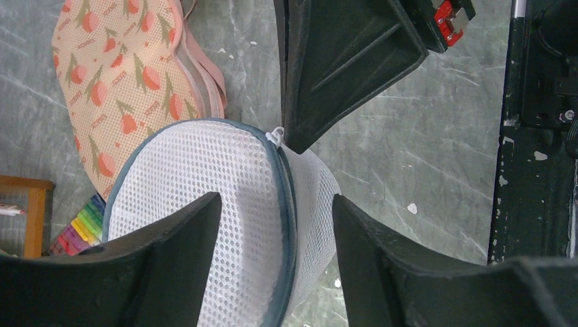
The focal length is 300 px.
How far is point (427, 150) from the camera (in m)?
0.302
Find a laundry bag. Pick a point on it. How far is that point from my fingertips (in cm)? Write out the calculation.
Where the fingertips would meet: pixel (276, 199), depth ≈ 14.9 cm
Laundry bag: pixel (141, 81), depth ≈ 33.6 cm
Forward = object depth - fingertip depth = 33.6 - 14.9 = 18.7 cm
Right of the fingertips ≈ -16.3 cm
Down from the fingertips ≈ -11.4 cm
Total distance = √(forward² + right² + down²) = √(18.7² + (-16.3)² + (-11.4)²) = 27.3 cm
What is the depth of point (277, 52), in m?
0.350
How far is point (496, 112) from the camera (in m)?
0.296
